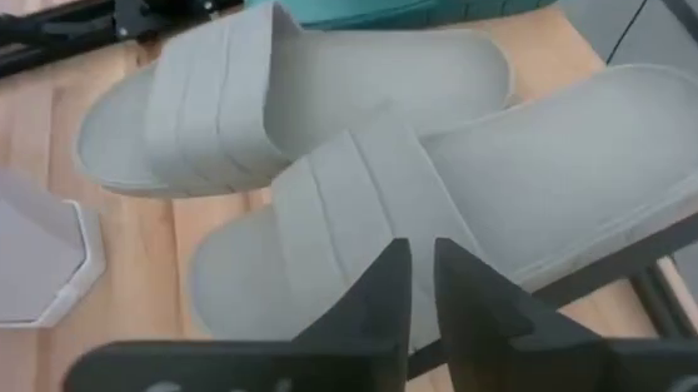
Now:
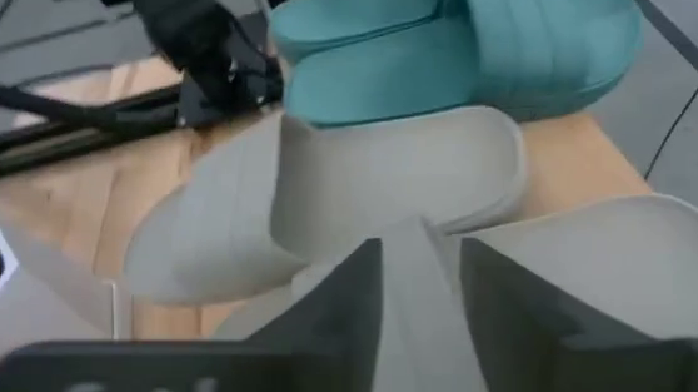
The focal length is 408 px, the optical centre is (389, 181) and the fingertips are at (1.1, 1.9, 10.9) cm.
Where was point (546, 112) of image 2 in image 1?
[516, 5]
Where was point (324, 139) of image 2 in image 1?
[309, 39]
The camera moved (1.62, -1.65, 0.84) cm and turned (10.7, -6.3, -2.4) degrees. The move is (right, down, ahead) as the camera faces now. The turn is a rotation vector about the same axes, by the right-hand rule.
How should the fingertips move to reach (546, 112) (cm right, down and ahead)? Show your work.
Same point in image 1: (516, 5)
Lens distortion: small
Without the rotation = (516, 5) rotated by (-10.7, 6.3, 2.4) degrees = (564, 91)
Parallax in y = 91 − 112 = -21 px
Pixels from centre = 91 − 181 = -90 px
Depth = (focal length × move down − pixels from centre × move ahead) ÷ parallax = (408 × (-1.65) − (-90) × 0.84) ÷ (-21) = (-673.2 − (-75.6)) ÷ (-21) = -597.6 ÷ (-21) = 28.5 cm
Right of the camera = (x − centre x) × depth ÷ focal length = (546 − 389) × 28.5 ÷ 408 = 11.0 cm
Down from the camera = (y − centre y) × depth ÷ focal length = (112 − 181) × 28.5 ÷ 408 = -4.8 cm
From the fingertips = (right, down, depth) − fingertips = (11.0, -4.8, 28.5) − (1.1, 1.9, 10.9) = (9.9, -6.7, 17.6) cm
Between the fingers? no
